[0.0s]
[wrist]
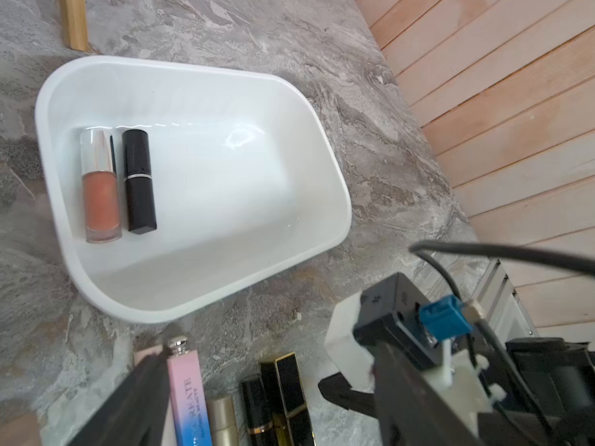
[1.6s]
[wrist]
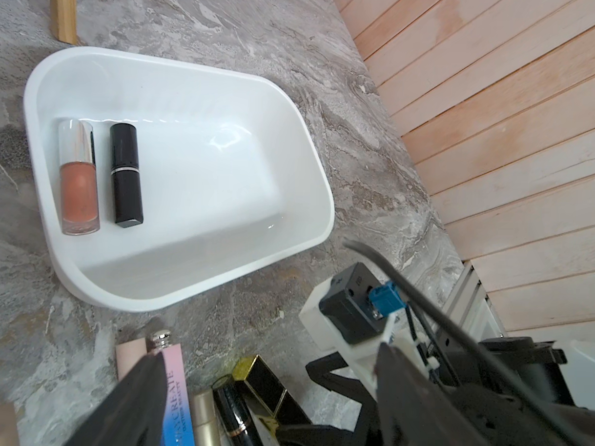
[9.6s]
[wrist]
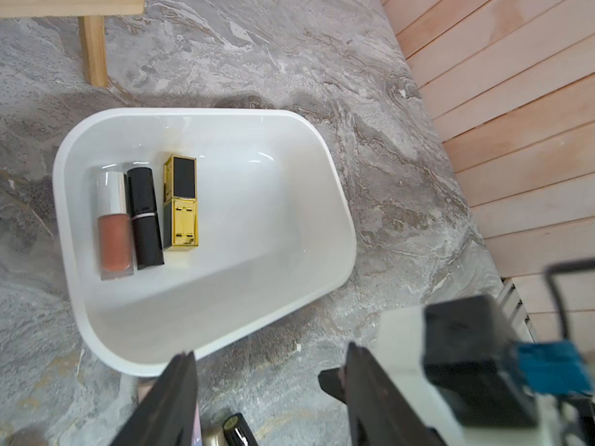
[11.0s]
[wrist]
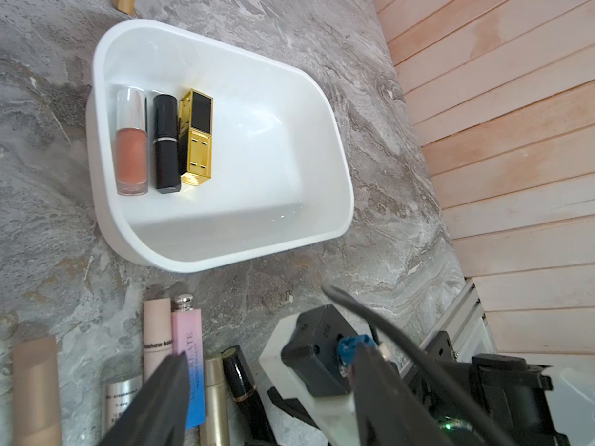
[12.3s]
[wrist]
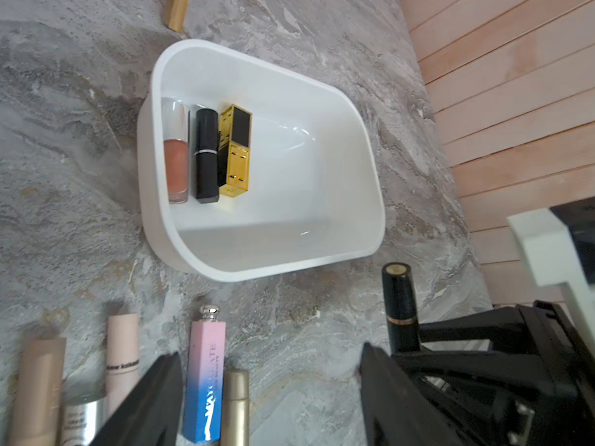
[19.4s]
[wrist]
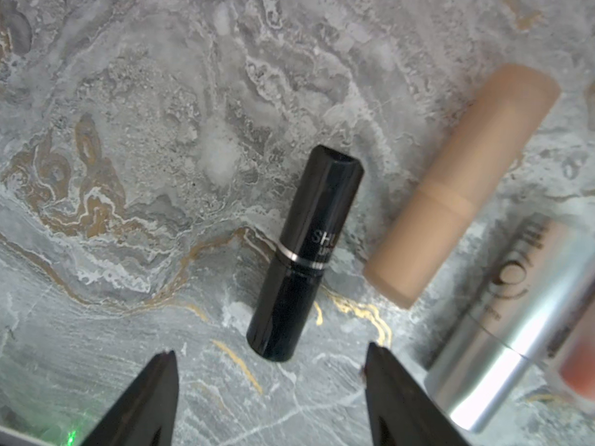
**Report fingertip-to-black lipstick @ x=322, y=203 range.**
4.8 cm

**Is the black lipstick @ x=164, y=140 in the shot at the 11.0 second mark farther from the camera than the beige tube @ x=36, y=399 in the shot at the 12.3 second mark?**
yes

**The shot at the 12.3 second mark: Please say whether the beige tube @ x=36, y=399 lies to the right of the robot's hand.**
no

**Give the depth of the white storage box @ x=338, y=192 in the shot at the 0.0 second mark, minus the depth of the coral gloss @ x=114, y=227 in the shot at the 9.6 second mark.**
7.8 cm

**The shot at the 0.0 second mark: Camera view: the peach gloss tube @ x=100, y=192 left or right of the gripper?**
left

